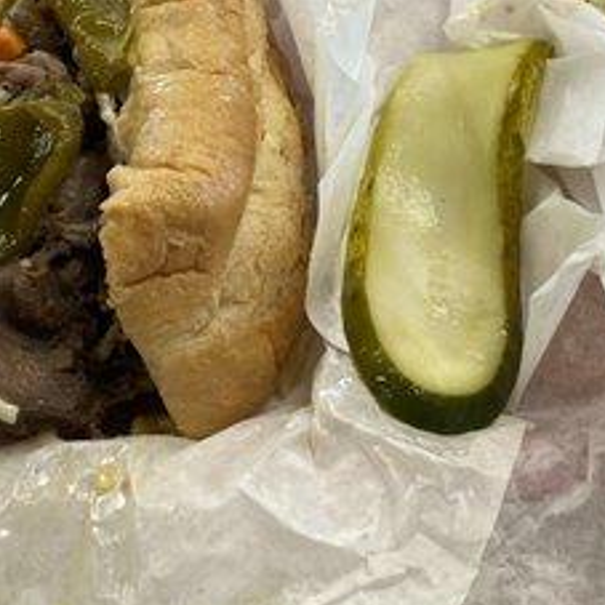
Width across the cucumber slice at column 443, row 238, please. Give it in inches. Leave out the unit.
1.6

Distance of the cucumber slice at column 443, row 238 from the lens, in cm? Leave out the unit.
40.8

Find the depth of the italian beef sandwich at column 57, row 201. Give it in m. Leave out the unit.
0.412

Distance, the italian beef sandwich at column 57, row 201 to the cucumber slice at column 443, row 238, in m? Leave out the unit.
0.098

